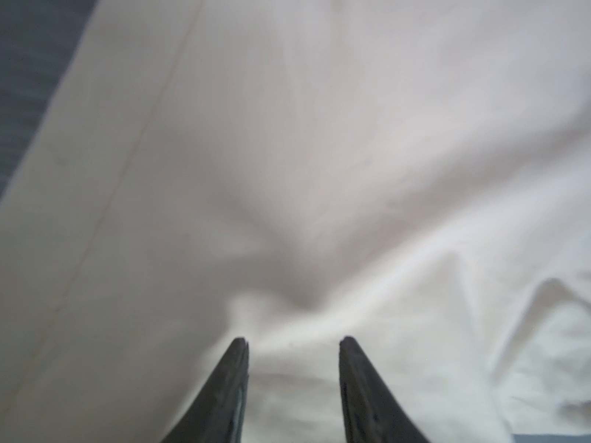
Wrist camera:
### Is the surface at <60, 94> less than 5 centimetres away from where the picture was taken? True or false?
false

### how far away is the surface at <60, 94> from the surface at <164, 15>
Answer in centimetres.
3.9 centimetres

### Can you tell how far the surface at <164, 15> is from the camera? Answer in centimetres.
7.8 centimetres

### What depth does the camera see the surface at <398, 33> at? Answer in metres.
0.106 metres

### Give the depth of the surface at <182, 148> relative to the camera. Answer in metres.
0.088 metres

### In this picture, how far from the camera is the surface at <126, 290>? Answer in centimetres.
9.1 centimetres

